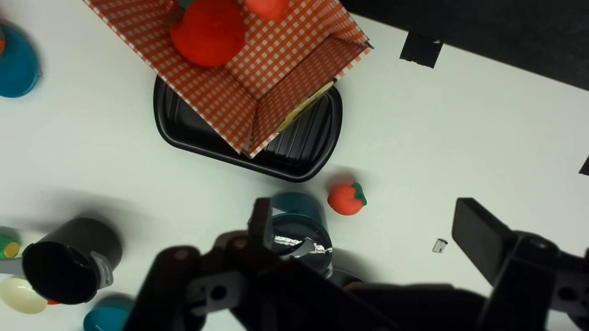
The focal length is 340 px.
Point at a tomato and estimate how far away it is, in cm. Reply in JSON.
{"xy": [346, 199], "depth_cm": 49.4}
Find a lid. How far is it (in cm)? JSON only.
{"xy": [19, 69], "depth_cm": 46.8}
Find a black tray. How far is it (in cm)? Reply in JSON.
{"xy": [293, 157], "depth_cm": 51.6}
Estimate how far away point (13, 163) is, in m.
0.533
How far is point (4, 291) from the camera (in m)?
0.593
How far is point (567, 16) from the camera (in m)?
1.151
